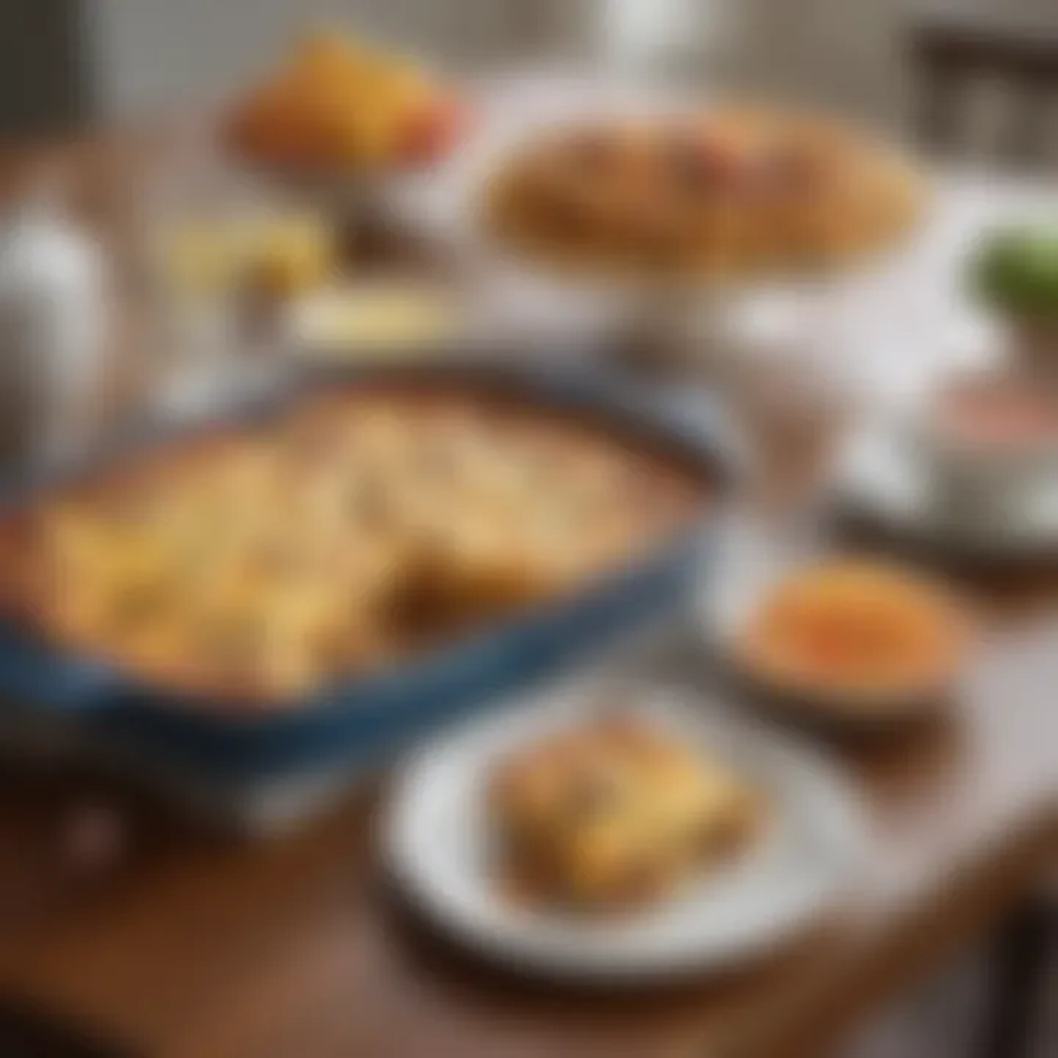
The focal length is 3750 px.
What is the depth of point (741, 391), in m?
1.979
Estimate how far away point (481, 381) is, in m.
1.824
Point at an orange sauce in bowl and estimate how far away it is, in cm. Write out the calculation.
Pixel: (855, 632)
Edges: (744, 632), (964, 629)
Span in pixels = √((964 − 744)² + (632 − 629)²) = 220 px
Physical span ≈ 9.7 cm
Distance from the camera = focal length × physical span ÷ span in pixels = 3750 × 9.7 ÷ 220 = 165.3 cm
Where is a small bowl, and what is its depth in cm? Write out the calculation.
Pixel: (842, 694)
Edges: (713, 641), (960, 664)
Span in pixels = √((960 − 713)² + (664 − 641)²) = 248 px
Physical span ≈ 10.6 cm
Distance from the camera = focal length × physical span ÷ span in pixels = 3750 × 10.6 ÷ 248 = 160.3 cm
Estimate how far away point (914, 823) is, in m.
1.531
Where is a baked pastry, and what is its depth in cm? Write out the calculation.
Pixel: (335, 540)
Edges: (12, 592), (694, 475)
Span in pixels = √((694 − 12)² + (592 − 475)²) = 692 px
Physical span ≈ 30.3 cm
Distance from the camera = focal length × physical span ÷ span in pixels = 3750 × 30.3 ÷ 692 = 164.2 cm
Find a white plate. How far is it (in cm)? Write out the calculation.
Pixel: (650, 935)
Edges: (385, 847), (857, 855)
Span in pixels = √((857 − 385)² + (855 − 847)²) = 472 px
Physical span ≈ 18.5 cm
Distance from the camera = focal length × physical span ÷ span in pixels = 3750 × 18.5 ÷ 472 = 147.0 cm
